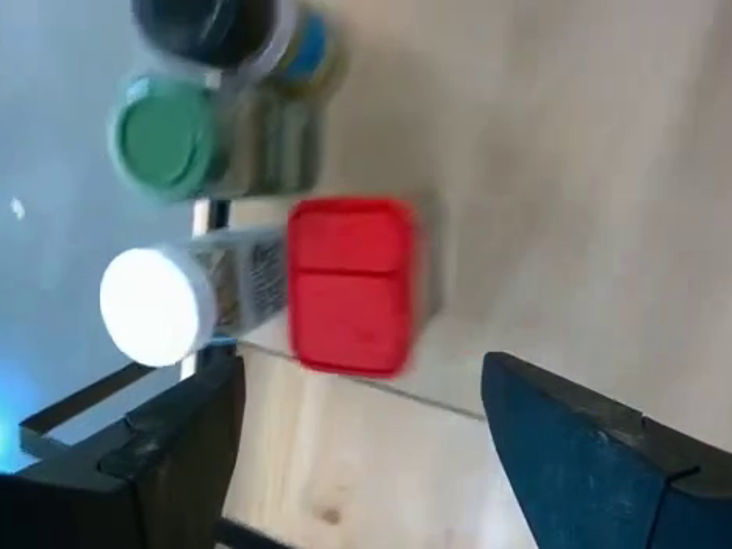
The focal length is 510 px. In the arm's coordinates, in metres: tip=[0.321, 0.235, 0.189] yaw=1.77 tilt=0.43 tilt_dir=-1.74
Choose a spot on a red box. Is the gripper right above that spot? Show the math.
Red box: pixel (349, 285)
Spot straight below the gripper: (466, 264)
Error right in the picture ~ -0.027 m
Error up in the picture ~ 0.006 m (as if seen from straight overhead; perspective puts the point's pixel below the landing spot)
Picture right, in the arm's axes = (cos(yaw), sin(yaw)) = (cos(1.77), sin(1.77)) = (-0.198, 0.980)
Picture up, in the arm's axes = (-sin(yaw), cos(yaw)) = (-0.980, -0.198)
Move = error right * picture right + error up * picture up = -0.027 * (-0.198, 0.980) + 0.006 * (-0.980, -0.198) = (-0.001, -0.028) m
Target = tip + move = (0.321, 0.235) + (-0.001, -0.028) = (0.320, 0.207) m
Distance to move = sqrt((-0.001)**2 + (-0.028)**2) = 0.028 m
Lined up (within 0.02 m)? 0.028 >= 0.02, so no
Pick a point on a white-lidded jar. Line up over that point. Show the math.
White-lidded jar: pixel (150, 305)
Spot straight below the gripper: (466, 264)
Error right in the picture ~ -0.091 m
Error up in the picture ~ 0.000 m
Picture right, in the arm's axes = (cos(yaw), sin(yaw)) = (cos(1.77), sin(1.77)) = (-0.198, 0.980)
Picture up, in the arm's axes = (-sin(yaw), cos(yaw)) = (-0.980, -0.198)
Move = error right * picture right + error up * picture up = -0.091 * (-0.198, 0.980) + 0.000 * (-0.980, -0.198) = (0.018, -0.089) m
Target = tip + move = (0.321, 0.235) + (0.018, -0.089) = (0.339, 0.146) m
Distance to move = sqrt(0.018**2 + (-0.089)**2) = 0.091 m
Lined up before the move (within 0.02 m)? 0.091 >= 0.02, so no
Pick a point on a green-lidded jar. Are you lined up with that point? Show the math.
Green-lidded jar: pixel (171, 139)
Spot straight below the gripper: (466, 264)
Error right in the picture ~ -0.077 m
Error up in the picture ~ 0.055 m
Picture right, in the arm's axes = (cos(yaw), sin(yaw)) = (cos(1.77), sin(1.77)) = (-0.198, 0.980)
Picture up, in the arm's axes = (-sin(yaw), cos(yaw)) = (-0.980, -0.198)
Move = error right * picture right + error up * picture up = -0.077 * (-0.198, 0.980) + 0.055 * (-0.980, -0.198) = (-0.039, -0.086) m
Target = tip + move = (0.321, 0.235) + (-0.039, -0.086) = (0.282, 0.149) m
Distance to move = sqrt((-0.039)**2 + (-0.086)**2) = 0.094 m
Lined up (within 0.02 m)? 0.094 >= 0.02, so no
